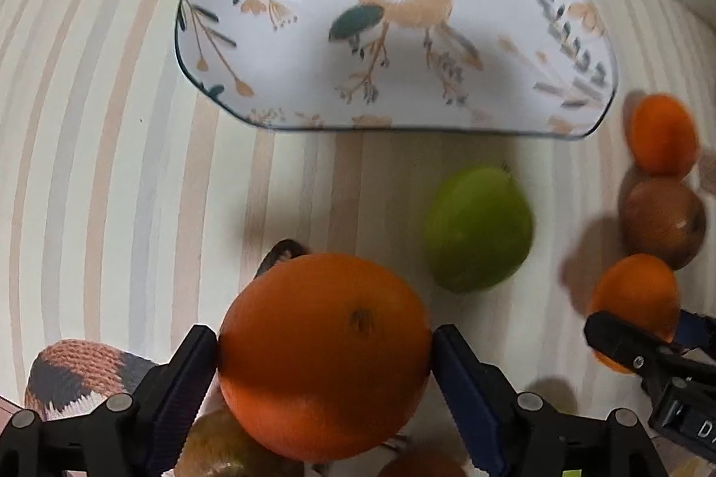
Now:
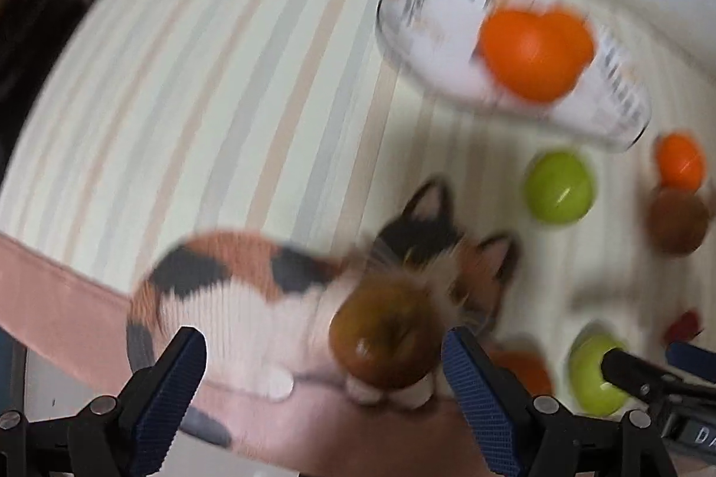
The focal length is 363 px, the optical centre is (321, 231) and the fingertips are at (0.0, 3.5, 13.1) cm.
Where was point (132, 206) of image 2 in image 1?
out of view
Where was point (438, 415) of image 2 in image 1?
out of view
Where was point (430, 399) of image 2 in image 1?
out of view
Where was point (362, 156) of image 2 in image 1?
[184, 229]
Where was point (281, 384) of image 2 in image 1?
out of view
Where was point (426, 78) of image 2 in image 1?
[259, 98]
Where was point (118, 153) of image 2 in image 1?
out of view
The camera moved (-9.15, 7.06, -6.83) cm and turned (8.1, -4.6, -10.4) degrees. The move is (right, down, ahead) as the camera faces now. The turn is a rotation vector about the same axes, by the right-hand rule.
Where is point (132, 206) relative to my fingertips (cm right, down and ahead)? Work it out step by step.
Same point in image 1: out of view, so can't triangulate
Estimated depth ≈ 26.7 cm
Right of the camera ≈ -15.5 cm
Down from the camera ≈ -2.1 cm
From the fingertips = (right, down, depth) − fingertips = (-15.5, -2.1, 26.7) − (0.0, 3.5, 13.1) = (-15.5, -5.6, 13.6) cm
Between the fingers? no
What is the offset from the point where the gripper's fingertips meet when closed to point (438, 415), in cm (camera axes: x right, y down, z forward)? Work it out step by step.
Same point in image 1: out of view, so can't triangulate
Estimated depth ≈ 22.3 cm
Right of the camera ≈ 8.2 cm
Down from the camera ≈ 13.0 cm
From the fingertips = (right, down, depth) − fingertips = (8.2, 13.0, 22.3) − (0.0, 3.5, 13.1) = (8.2, 9.5, 9.2) cm
Between the fingers? no
